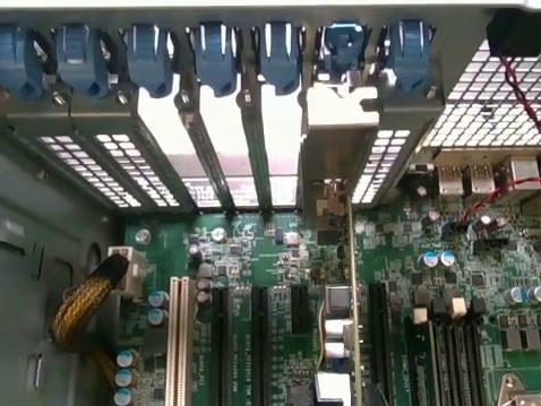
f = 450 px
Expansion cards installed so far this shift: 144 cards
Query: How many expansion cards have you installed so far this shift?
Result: 144 cards
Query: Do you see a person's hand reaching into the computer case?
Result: No, there's no hand.
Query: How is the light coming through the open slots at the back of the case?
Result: It is very bright, so the openings look washed out to white.
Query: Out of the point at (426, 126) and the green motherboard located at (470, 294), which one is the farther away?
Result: the green motherboard located at (470, 294)
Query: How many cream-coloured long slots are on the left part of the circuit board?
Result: One
